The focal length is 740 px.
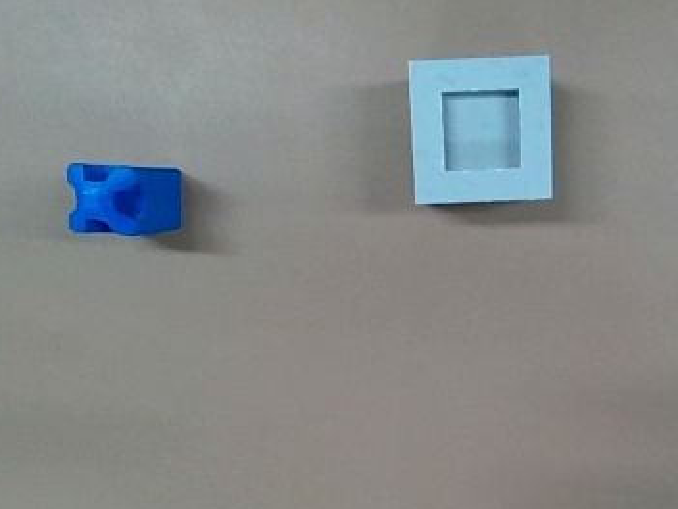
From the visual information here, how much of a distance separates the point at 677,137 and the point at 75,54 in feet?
1.477

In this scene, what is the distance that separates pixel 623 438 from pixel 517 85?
290 mm

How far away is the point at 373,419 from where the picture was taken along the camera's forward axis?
58.7 cm

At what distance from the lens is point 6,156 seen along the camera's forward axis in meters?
0.615

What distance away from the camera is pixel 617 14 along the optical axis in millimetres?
533

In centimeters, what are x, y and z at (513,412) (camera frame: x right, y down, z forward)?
(13.9, 12.5, 56.8)

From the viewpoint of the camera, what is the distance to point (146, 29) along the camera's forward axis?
1.933 ft

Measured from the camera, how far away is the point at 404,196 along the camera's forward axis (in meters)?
0.569

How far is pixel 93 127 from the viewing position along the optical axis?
1.976ft

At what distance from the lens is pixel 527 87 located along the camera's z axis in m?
0.473

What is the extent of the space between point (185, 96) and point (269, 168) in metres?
0.080

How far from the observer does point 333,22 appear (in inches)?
22.32

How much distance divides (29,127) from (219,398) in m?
0.249

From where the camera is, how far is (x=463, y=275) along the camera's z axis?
1.858 ft

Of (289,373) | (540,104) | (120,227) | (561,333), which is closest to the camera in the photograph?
(540,104)

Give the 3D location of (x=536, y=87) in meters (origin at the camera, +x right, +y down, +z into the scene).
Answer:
(0.127, -0.107, 0.472)

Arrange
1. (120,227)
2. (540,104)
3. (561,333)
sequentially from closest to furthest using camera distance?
1. (540,104)
2. (120,227)
3. (561,333)

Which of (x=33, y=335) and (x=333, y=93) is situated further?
(x=33, y=335)

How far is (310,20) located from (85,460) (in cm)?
39.1

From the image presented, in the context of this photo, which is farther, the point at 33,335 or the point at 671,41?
the point at 33,335

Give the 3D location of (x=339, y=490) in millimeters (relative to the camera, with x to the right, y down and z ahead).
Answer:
(0, 193, 597)

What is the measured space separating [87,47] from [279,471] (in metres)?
0.354

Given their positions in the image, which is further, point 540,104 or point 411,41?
point 411,41
